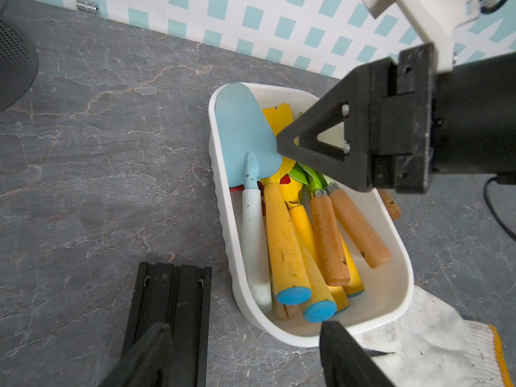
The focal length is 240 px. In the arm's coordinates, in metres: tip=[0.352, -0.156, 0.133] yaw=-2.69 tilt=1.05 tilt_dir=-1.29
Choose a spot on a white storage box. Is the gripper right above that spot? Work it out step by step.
White storage box: at (382, 304)
Going straight down, the gripper lands at: (203, 348)
Offset right in the picture ≈ 0.145 m
Offset up in the picture ≈ 0.030 m
Picture right, in the arm's axes = (cos(yaw), sin(yaw)) = (cos(-2.69), sin(-2.69)) = (-0.900, -0.436)
Picture up, in the arm's axes = (-sin(yaw), cos(yaw)) = (0.436, -0.900)
Move = offset right × picture right + offset up × picture up = 0.145 × (-0.900, -0.436) + 0.030 × (0.436, -0.900) = (-0.117, -0.090) m
New position = tip + move = (0.352, -0.156) + (-0.117, -0.090) = (0.235, -0.246) m
Distance to move = √((-0.117)² + (-0.090)²) = 0.148 m
Lined up (within 0.02 m)? 0.148 ≥ 0.02, so no
